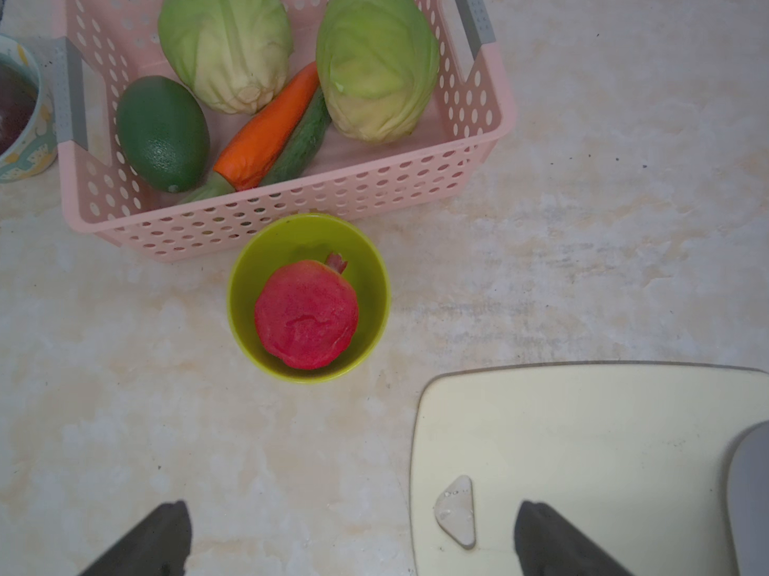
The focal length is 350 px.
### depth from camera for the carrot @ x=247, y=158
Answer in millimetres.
276 mm

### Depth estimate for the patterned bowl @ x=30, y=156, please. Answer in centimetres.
28.1 cm

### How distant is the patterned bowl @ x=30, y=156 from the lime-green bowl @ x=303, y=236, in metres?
0.231 m

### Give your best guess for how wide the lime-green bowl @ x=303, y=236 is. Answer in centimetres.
10.8 cm

